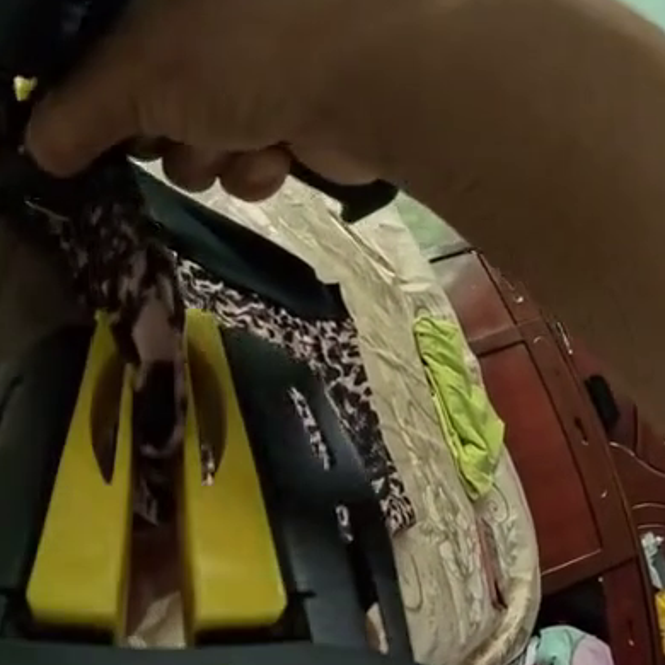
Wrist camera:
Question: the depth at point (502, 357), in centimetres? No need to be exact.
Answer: 147 centimetres.

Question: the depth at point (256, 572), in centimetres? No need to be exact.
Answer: 7 centimetres.

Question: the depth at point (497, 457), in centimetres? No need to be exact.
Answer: 122 centimetres.

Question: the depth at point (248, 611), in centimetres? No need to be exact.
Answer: 6 centimetres.

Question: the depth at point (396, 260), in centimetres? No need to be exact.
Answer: 152 centimetres.

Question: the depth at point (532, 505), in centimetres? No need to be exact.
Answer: 126 centimetres.

